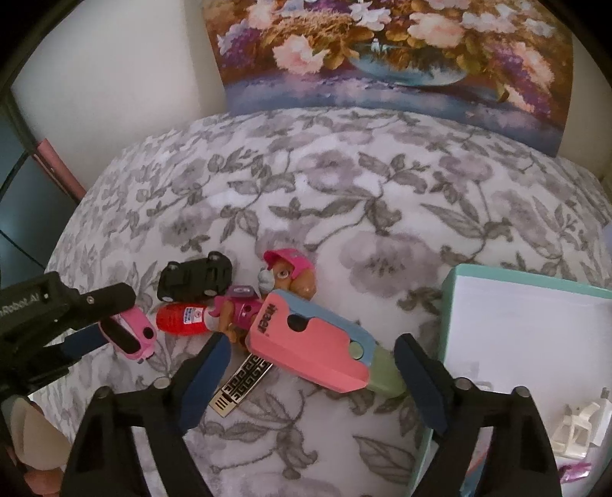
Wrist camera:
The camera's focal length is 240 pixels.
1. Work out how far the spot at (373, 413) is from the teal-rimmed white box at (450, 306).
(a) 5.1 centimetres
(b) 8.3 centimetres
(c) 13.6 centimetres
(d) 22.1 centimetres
b
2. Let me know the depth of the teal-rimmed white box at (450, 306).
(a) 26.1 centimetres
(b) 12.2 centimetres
b
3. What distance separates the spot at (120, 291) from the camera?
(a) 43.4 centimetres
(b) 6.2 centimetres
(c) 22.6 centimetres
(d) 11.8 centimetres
d
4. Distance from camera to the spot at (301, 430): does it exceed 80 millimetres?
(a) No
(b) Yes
b
